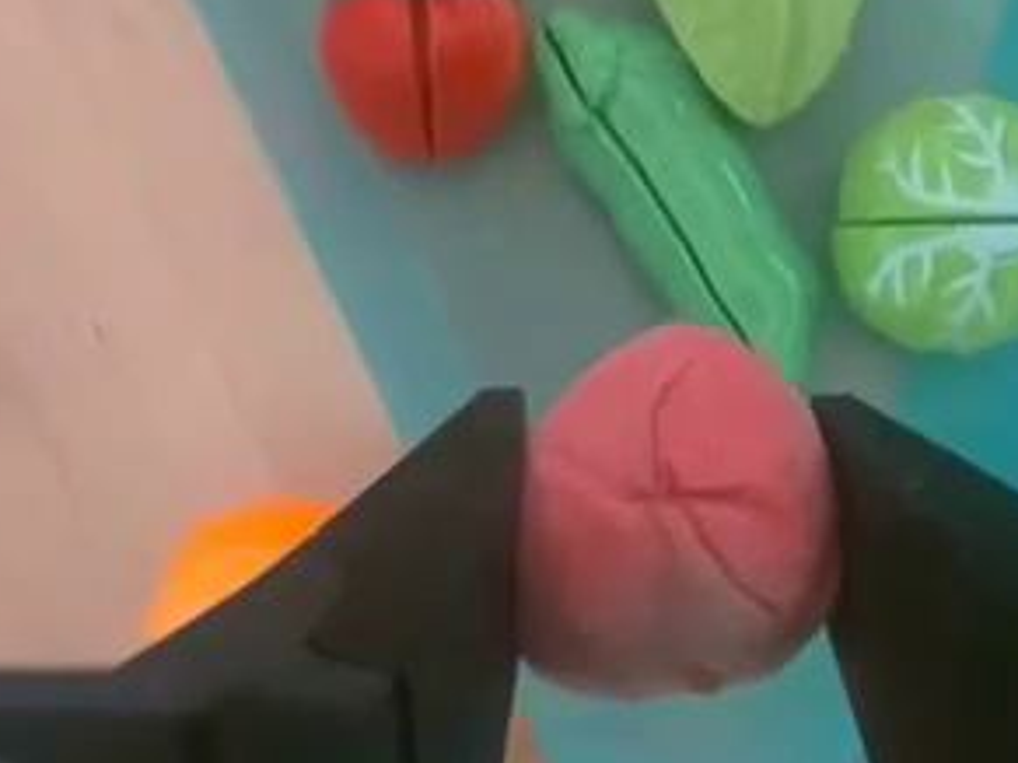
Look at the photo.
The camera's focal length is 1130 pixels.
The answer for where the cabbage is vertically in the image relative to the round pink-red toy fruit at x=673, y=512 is up.
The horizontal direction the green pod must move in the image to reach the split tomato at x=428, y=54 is left.
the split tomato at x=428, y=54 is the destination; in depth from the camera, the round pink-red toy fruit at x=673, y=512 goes farther
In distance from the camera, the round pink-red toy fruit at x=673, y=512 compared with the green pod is closer.
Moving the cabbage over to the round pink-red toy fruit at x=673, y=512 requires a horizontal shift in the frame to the left.
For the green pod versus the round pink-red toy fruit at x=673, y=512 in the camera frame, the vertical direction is up.
